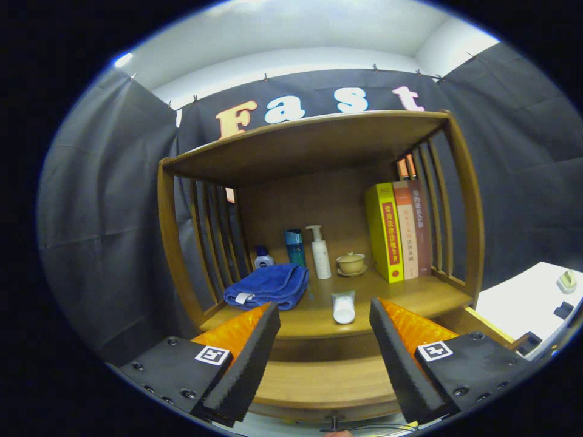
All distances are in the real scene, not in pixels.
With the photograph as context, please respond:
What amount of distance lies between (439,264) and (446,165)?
0.743m

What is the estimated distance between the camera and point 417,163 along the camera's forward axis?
41.0cm

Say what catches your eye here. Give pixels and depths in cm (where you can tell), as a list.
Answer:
- wooden countertop [416, 297]: 30.6 cm
- drawer [325, 382]
- white tube [344, 306]: 29.8 cm

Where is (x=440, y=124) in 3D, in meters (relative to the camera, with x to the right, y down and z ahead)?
(0.271, -0.216, 0.258)

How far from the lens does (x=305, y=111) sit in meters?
1.008

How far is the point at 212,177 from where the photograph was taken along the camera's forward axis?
0.485 m

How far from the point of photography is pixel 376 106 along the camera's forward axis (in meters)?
0.928

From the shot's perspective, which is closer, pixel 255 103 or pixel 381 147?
pixel 381 147

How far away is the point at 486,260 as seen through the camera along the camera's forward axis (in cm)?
72.0

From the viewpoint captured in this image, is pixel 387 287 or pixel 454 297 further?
pixel 387 287

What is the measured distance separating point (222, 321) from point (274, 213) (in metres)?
0.406

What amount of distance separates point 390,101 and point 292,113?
616mm

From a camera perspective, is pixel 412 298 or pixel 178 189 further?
pixel 178 189

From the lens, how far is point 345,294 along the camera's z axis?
36.3 cm

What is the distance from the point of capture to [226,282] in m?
0.485

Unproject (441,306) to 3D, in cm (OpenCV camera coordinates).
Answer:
(25.3, 17.7, 23.8)

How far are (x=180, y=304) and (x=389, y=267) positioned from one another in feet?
3.352

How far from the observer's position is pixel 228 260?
52.7 centimetres
